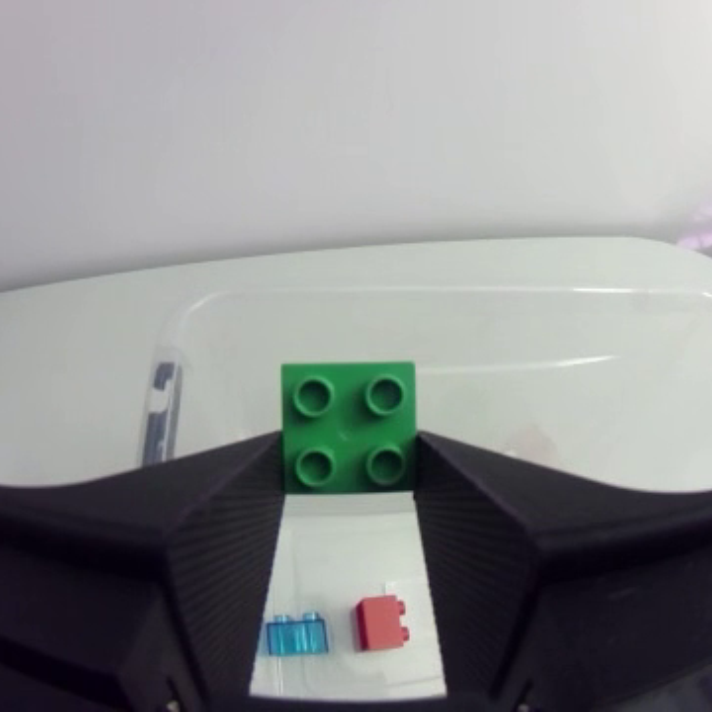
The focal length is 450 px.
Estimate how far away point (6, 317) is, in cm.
36.4
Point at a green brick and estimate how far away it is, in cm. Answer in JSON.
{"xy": [349, 406], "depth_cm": 10.0}
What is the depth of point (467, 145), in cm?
43.3
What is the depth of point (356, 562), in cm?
25.4
